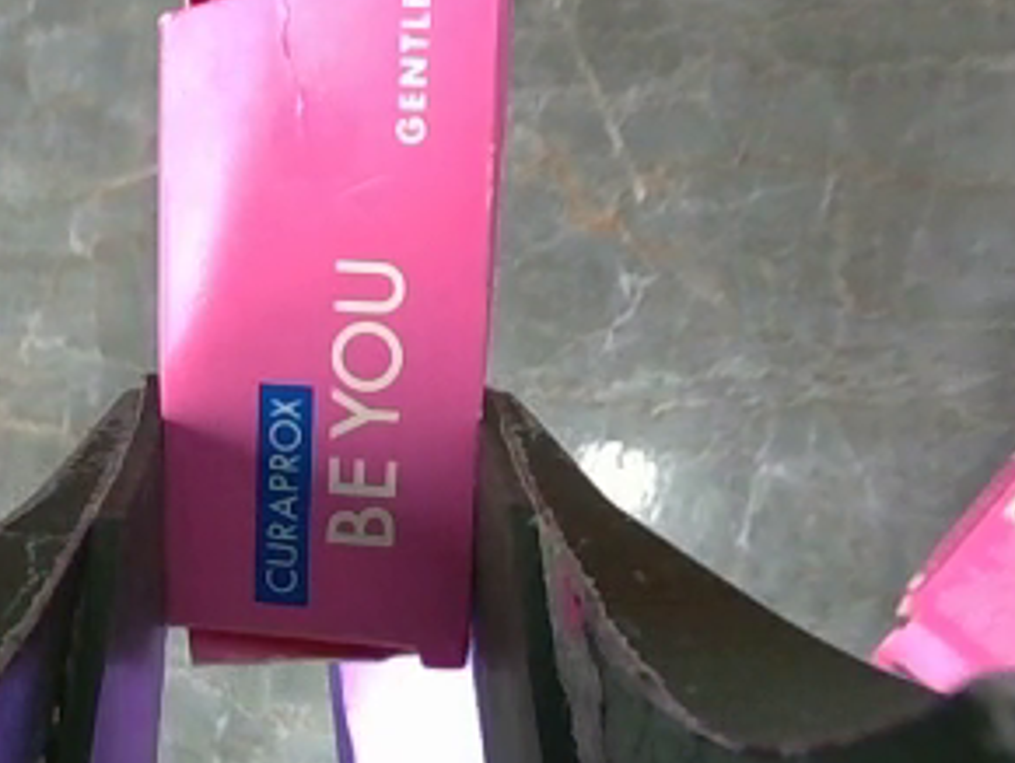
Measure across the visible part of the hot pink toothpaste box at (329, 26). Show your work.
True span: about 3.2 cm
Edge pixels: (162, 24), (505, 29)
Span in the image = sqrt((505 - 162)^2 + (29 - 24)^2) = 343 px
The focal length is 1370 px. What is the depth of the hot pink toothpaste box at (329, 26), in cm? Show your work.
Distance from the camera = focal length * true span / span in the image = 1370 * 3.2 / 343 = 12.8 cm
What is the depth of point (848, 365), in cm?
34.9
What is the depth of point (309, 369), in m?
0.131
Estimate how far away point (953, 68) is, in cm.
35.2
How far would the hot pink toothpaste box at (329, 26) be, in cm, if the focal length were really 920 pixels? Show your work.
Distance from the camera = focal length * true span / span in the image = 920 * 3.2 / 343 = 8.6 cm
